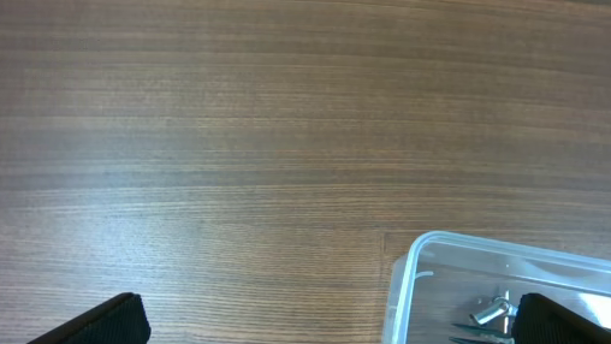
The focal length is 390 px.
distance camera to the spot at pixel (x=405, y=30) = 418 mm
more distant: the spot at pixel (x=384, y=247) or the spot at pixel (x=181, y=46) = the spot at pixel (x=181, y=46)
straight-line distance the spot at pixel (x=384, y=247) to the spot at pixel (x=28, y=333) = 303 mm
farther item, the spot at pixel (x=214, y=88) vs the spot at pixel (x=224, y=280) = the spot at pixel (x=214, y=88)
the spot at pixel (x=365, y=51) depth (from camera) = 410 mm
the spot at pixel (x=28, y=333) depth estimate = 330 mm
the spot at pixel (x=224, y=280) / the spot at pixel (x=405, y=30) distance = 315 mm
